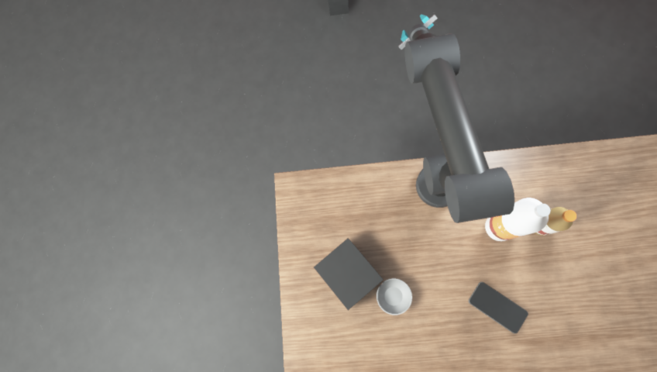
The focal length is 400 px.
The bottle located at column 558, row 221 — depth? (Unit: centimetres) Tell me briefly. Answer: Somewhere near 108.5 centimetres.
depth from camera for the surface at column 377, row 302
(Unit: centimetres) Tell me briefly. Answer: Estimated at 119.0 centimetres.
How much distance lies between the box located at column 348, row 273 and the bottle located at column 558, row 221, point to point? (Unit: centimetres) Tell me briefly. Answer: ~59.1 centimetres
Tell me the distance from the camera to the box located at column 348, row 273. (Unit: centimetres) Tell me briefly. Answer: Looks like 118.2 centimetres.
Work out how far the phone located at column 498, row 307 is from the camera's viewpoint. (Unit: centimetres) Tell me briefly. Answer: I'd say 118.1 centimetres.
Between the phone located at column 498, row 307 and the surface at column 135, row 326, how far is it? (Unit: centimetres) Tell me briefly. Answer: Around 160.9 centimetres, point to point.
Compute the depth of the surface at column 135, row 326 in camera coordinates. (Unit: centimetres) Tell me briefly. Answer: Roughly 189.8 centimetres.
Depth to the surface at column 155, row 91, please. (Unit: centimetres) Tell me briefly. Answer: Approximately 217.1 centimetres.
